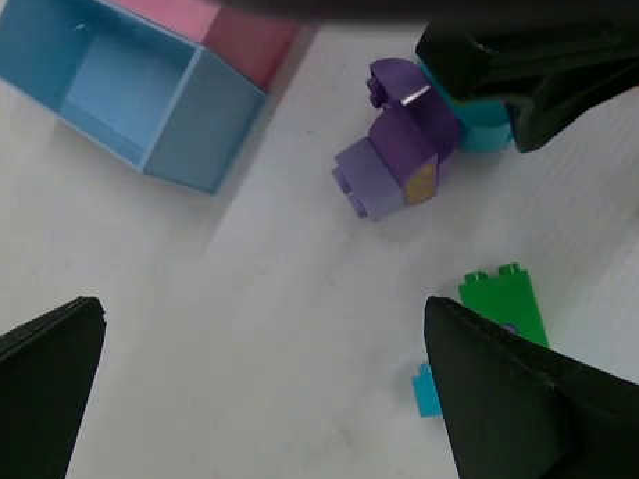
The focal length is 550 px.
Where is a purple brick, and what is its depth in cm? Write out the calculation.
Position in the image: (364, 178)
Opposite edges: (346, 148), (387, 214)
Apparent span = √((387 - 346)² + (214 - 148)²) = 78 px
Physical span ≈ 3.8 cm
Distance = focal length × physical span / apparent span = 550 × 3.8 / 78 = 26.8 cm
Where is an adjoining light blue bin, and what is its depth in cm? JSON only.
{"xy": [154, 96], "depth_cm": 37.8}
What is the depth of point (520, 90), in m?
0.149
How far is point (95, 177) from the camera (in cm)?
39.8
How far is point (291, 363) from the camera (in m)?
0.320
